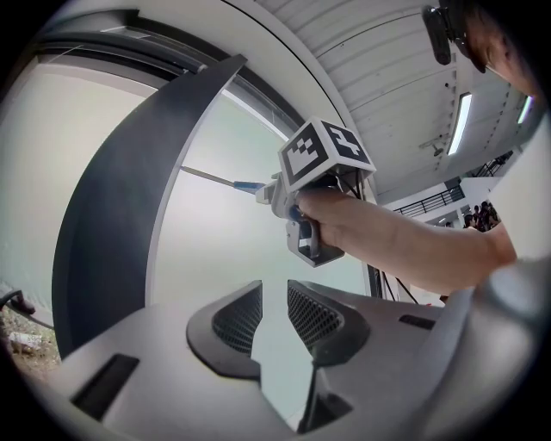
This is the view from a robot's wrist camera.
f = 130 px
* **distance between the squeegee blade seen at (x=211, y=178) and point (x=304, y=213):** 24.2 cm
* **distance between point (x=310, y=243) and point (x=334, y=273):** 56.9 cm
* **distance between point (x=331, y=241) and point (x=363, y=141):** 217.6 cm
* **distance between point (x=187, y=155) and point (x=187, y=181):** 7.3 cm
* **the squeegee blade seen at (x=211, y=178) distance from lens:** 28.9 cm
